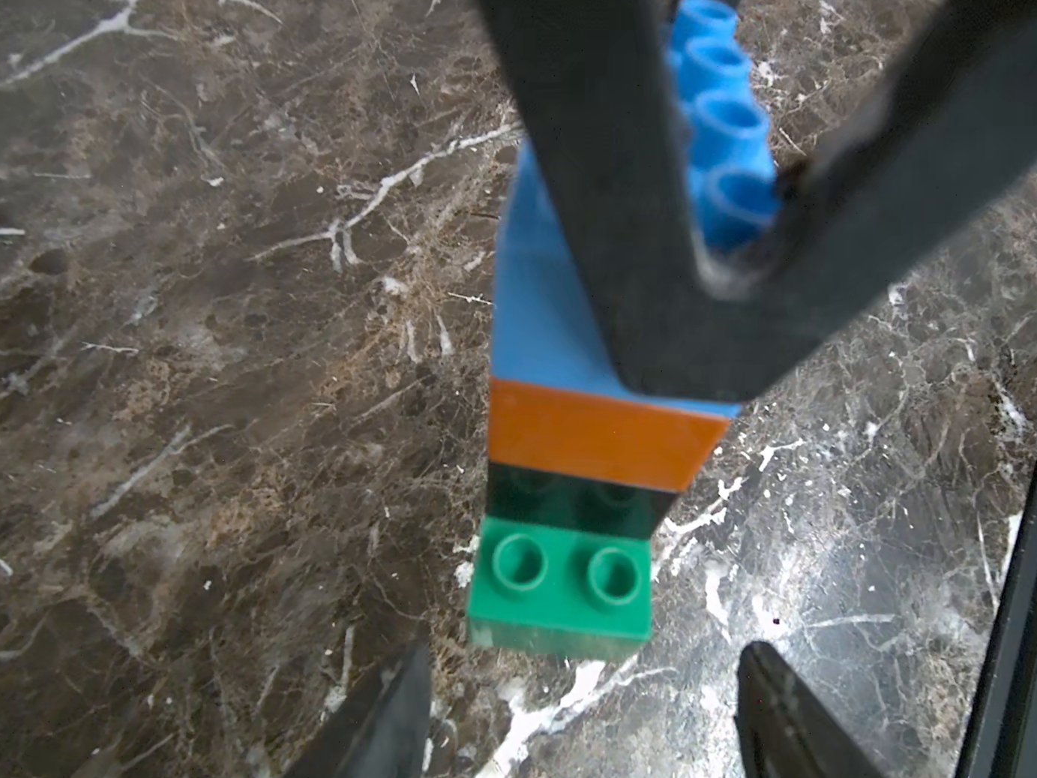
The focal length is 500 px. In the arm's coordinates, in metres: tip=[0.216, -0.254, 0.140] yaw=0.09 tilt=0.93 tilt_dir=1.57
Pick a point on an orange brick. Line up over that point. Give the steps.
Orange brick: at (597, 434)
Going straight down, the gripper lands at: (579, 670)
Offset right in the picture ≈ -0.003 m
Offset up in the picture ≈ 0.027 m
Picture right, in the arm's axes = (cos(yaw), sin(yaw)) = (cos(0.09), sin(0.09)) = (0.996, 0.090)
Picture up, in the arm's axes = (-sin(yaw), cos(yaw)) = (-0.090, 0.996)
Move = offset right · picture right + offset up · picture up = -0.003 · (0.996, 0.090) + 0.027 · (-0.090, 0.996) = (-0.005, 0.027) m
New position = tip + move = (0.216, -0.254) + (-0.005, 0.027) = (0.211, -0.227) m
Length of the move = √((-0.005)² + 0.027²) = 0.027 m
Already lined up (within 0.02 m)? 0.027 ≥ 0.02, so no
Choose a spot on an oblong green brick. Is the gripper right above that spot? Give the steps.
Oblong green brick: at (560, 596)
Going straight down, the gripper lands at: (579, 670)
Offset right in the picture ≈ -0.005 m
Offset up in the picture ≈ 0.010 m
Picture right, in the arm's axes = (cos(yaw), sin(yaw)) = (cos(0.09), sin(0.09)) = (0.996, 0.090)
Picture up, in the arm's axes = (-sin(yaw), cos(yaw)) = (-0.090, 0.996)
Move = offset right · picture right + offset up · picture up = -0.005 · (0.996, 0.090) + 0.010 · (-0.090, 0.996) = (-0.006, 0.010) m
New position = tip + move = (0.216, -0.254) + (-0.006, 0.010) = (0.210, -0.244) m
Length of the move = √((-0.006)² + 0.010²) = 0.012 m
Lined up (within 0.02 m)? 0.012 < 0.02, so yes
